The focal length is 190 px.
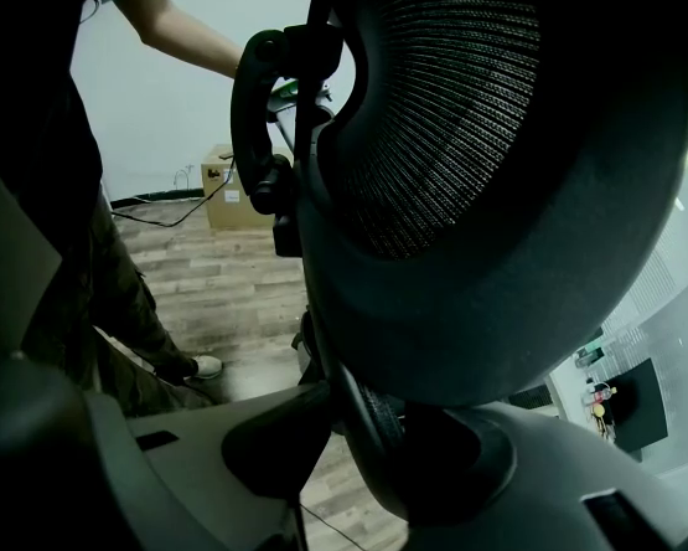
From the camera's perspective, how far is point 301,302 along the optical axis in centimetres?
120.4

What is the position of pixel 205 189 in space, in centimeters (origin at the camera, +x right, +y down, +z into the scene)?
(-98.2, -61.2, 113.8)

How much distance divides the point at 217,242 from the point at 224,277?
0.348 metres

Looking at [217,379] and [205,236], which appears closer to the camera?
[217,379]

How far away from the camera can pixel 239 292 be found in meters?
1.128

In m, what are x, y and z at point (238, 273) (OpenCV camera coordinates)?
(-0.713, -0.020, 1.207)

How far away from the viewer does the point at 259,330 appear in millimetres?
1017

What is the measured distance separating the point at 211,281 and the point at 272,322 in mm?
504

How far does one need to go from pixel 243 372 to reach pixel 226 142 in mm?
1776

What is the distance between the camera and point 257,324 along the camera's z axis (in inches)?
40.68

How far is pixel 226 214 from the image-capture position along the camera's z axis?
52.52 inches

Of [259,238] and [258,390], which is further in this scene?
[259,238]

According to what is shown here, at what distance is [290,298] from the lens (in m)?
1.200

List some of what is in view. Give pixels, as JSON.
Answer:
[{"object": "backrest", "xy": [489, 160]}]

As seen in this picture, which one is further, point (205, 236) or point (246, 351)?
point (205, 236)

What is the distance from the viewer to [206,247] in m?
1.257

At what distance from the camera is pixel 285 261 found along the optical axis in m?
1.373

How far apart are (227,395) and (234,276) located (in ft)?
2.401
